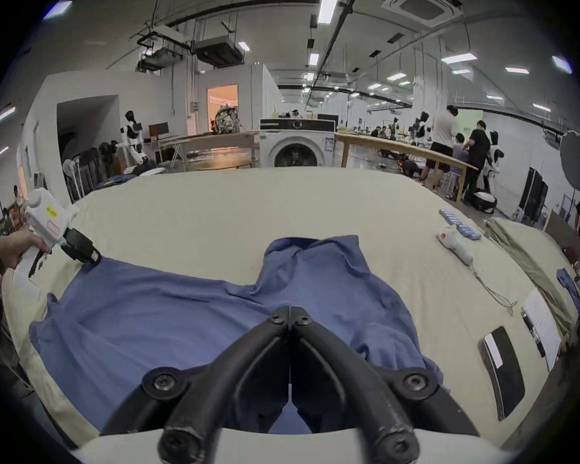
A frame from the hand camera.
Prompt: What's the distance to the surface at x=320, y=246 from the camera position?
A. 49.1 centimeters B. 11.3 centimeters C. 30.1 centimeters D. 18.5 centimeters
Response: C.

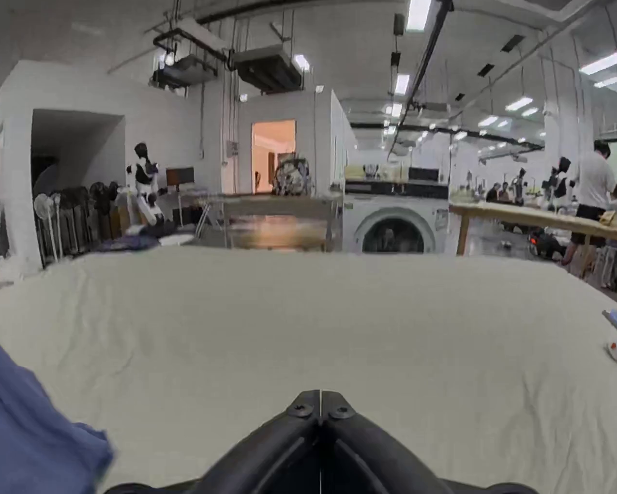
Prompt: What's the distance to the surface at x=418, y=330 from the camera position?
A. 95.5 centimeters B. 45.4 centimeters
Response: B.

